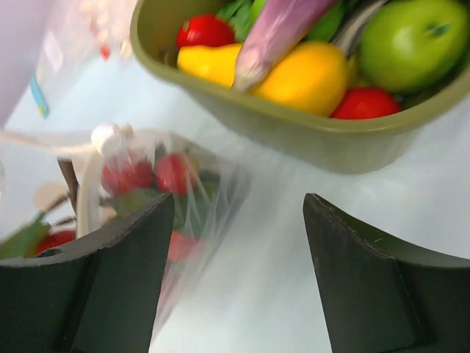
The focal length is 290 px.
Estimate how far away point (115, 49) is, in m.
0.555
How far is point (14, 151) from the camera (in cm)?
58.4
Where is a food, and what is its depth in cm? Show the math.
Position in the image: (206, 29)
Edges: (178, 31), (232, 30)
Span in pixels = √((232 − 178)² + (31 − 30)²) = 54 px
Real span ≈ 5.5 cm
Distance = focal length × real span / span in pixels = 290 × 5.5 / 54 = 29.5 cm
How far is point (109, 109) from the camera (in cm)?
52.1
